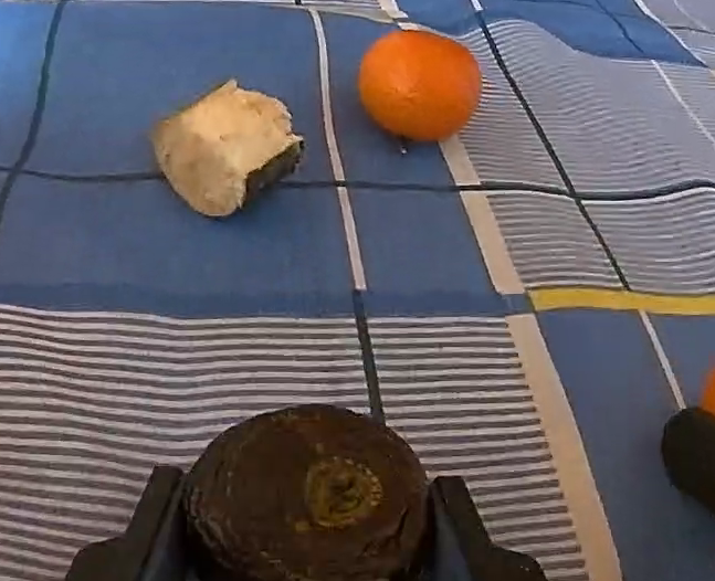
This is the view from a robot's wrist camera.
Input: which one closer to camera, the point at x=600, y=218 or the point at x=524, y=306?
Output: the point at x=524, y=306
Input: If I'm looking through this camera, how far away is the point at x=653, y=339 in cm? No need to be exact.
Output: 17cm
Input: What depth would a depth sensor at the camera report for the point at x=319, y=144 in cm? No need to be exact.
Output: 21cm
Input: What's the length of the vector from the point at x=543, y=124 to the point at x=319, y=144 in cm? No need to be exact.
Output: 9cm
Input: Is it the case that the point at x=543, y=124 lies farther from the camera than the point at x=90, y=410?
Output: yes
